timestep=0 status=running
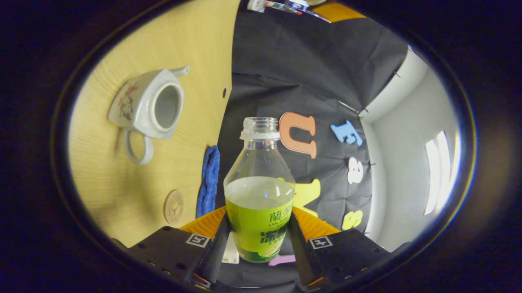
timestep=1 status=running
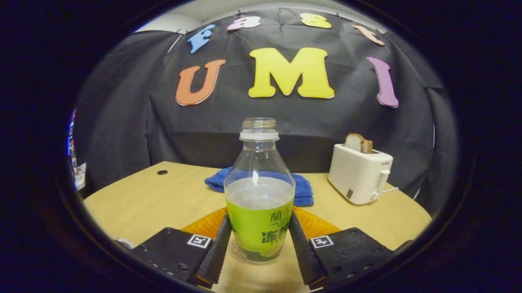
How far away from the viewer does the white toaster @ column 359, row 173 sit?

0.279 m

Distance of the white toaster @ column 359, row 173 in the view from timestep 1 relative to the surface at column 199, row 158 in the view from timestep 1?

0.711 m

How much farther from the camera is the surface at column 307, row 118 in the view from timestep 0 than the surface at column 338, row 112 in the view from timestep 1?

0.494 m

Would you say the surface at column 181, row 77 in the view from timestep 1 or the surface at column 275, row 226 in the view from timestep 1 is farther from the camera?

The surface at column 181, row 77 in the view from timestep 1

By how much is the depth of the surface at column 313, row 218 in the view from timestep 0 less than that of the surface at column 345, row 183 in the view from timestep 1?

0.236 m

